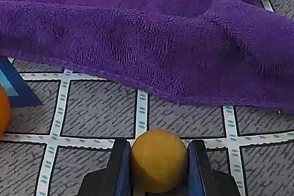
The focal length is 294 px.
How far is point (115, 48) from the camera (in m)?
0.141
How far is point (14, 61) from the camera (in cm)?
16.7
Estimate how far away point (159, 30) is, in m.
0.130
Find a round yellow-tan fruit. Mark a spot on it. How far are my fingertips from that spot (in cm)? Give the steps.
Where the fingertips would meet: at (161, 155), depth ≈ 12.9 cm
Round yellow-tan fruit: at (159, 167), depth ≈ 10.4 cm
Forward = object depth - fingertip depth = 10.4 - 12.9 = -2.5 cm
Right of the fingertips ≈ -0.1 cm
Down from the fingertips ≈ -0.3 cm
Total distance = √(forward² + right² + down²) = √((-2.5)² + (-0.1)² + (-0.3)²) = 2.5 cm
